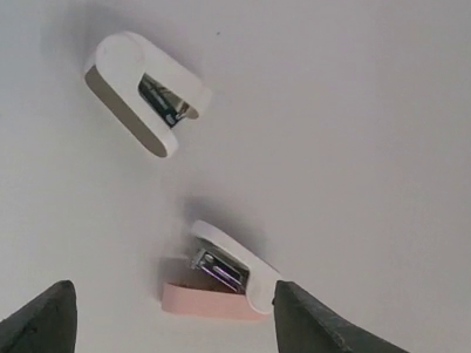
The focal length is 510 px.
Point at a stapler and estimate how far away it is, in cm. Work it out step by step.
Position in the image: (224, 290)
Edges: (209, 317), (242, 246)
Size in the image = √((242 − 209)² + (317 − 246)²) = 78 px
Physical size ≈ 4.3 cm
Depth = focal length × physical size / size in the image = 510 × 4.3 / 78 = 28.1 cm
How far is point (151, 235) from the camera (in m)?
0.28
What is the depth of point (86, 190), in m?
0.27
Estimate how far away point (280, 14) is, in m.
0.31
